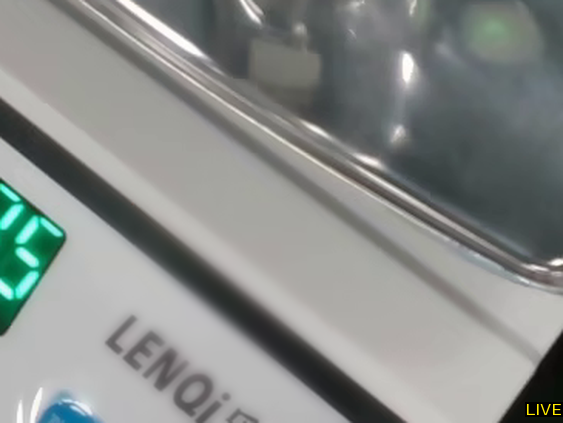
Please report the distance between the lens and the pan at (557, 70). About 6.7in.
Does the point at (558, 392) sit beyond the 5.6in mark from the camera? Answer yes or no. Yes.
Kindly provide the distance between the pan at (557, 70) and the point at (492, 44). About 0.5in.
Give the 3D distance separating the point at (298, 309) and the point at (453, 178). About 1.4in.
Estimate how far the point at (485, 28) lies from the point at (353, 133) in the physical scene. About 1.3in.
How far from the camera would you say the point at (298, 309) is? About 6.6in.
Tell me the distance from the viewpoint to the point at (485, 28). About 6.8in.
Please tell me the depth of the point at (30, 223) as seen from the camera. About 7.1in.
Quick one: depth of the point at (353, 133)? About 6.3in.
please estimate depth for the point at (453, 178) About 6.3in.
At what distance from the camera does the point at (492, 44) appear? About 6.7in.
